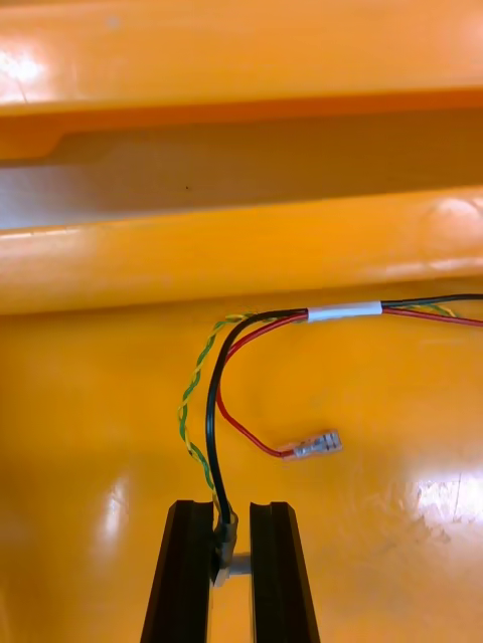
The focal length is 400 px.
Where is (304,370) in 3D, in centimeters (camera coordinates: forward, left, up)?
(14.2, -2.5, -1.8)

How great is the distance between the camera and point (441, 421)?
145 millimetres

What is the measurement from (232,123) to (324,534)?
0.156 metres

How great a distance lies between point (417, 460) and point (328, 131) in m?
0.122

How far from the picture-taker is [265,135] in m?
0.125

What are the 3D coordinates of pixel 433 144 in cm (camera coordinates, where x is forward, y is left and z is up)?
(12.5, -6.4, 5.6)

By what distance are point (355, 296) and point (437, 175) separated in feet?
0.152

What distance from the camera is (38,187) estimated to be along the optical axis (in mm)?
131

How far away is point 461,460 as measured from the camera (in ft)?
0.489

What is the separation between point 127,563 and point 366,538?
0.323 ft

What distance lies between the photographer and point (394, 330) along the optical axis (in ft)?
0.452

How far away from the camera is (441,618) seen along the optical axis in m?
0.166

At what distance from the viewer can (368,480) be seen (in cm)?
15.2

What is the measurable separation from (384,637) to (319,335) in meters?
0.140

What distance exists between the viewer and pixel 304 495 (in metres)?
0.153

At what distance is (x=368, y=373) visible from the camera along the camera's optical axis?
14.1 cm

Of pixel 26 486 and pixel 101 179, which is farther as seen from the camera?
pixel 26 486

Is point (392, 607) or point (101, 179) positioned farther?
point (392, 607)

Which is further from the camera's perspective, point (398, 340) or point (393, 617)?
point (393, 617)

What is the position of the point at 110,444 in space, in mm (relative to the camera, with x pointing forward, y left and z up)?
(150, 46, -47)
